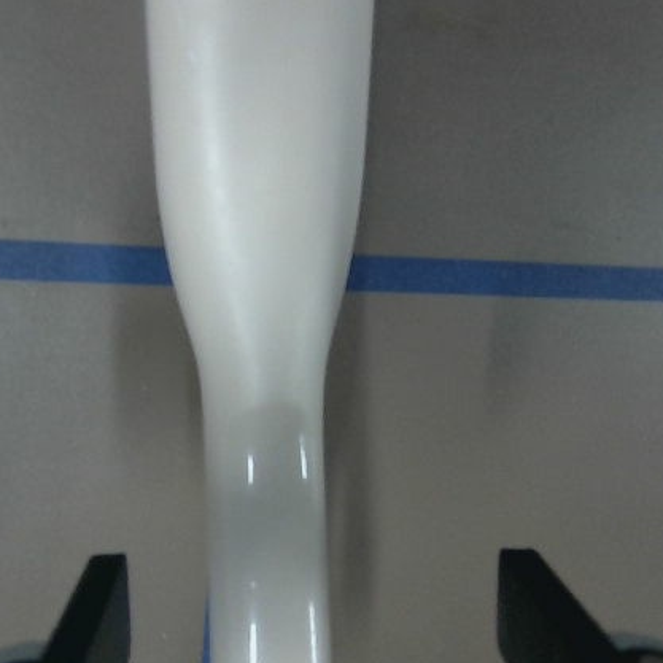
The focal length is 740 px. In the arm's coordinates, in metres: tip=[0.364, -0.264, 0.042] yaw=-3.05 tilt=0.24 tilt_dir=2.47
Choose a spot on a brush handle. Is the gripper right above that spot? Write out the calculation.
Brush handle: at (259, 252)
Going straight down, the gripper lands at: (313, 584)
Gap right in the image: about -0.014 m
Gap up in the image: about 0.077 m
Image right, in the arm's axes = (cos(yaw), sin(yaw)) = (cos(-3.05), sin(-3.05)) = (-0.996, -0.091)
Image up, in the arm's axes = (-sin(yaw), cos(yaw)) = (0.091, -0.996)
Move = gap right * image right + gap up * image up = -0.014 * (-0.996, -0.091) + 0.077 * (0.091, -0.996) = (0.021, -0.075) m
Target = tip + move = (0.364, -0.264) + (0.021, -0.075) = (0.385, -0.339) m
Length of the move = sqrt(0.021^2 + (-0.075)^2) = 0.078 m
Lined up (within 0.02 m)? 0.078 >= 0.02, so no
